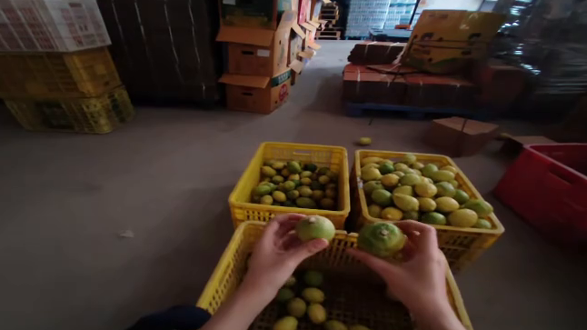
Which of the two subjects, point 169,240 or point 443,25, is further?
point 443,25

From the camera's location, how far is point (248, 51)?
72.60 inches

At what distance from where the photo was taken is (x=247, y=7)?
1661mm

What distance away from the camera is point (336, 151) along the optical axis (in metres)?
1.212

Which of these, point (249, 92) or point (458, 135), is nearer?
point (458, 135)

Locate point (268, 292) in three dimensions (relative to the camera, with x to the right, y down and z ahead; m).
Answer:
(-0.028, 0.187, 0.316)

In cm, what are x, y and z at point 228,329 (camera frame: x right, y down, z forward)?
(-6.8, 22.5, 29.2)

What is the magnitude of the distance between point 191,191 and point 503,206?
1339mm

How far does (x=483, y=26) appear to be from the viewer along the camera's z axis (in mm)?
2087

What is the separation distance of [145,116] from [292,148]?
4.216ft

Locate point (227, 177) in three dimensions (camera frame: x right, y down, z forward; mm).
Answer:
(-310, 77, 1322)

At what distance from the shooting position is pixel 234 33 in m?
1.745

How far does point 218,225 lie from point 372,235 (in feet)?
2.943

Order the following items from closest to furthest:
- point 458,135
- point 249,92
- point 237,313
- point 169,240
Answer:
point 237,313, point 169,240, point 458,135, point 249,92

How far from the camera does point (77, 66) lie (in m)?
1.478

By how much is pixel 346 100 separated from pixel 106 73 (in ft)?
5.230

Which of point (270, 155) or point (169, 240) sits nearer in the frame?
point (169, 240)

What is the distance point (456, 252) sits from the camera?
890mm

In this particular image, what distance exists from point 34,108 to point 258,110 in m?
1.380

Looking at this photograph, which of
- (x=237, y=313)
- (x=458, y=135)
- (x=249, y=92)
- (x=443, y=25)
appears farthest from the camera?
(x=443, y=25)

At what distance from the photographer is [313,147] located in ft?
4.003

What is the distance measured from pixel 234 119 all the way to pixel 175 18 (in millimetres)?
868

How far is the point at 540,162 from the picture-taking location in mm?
1185
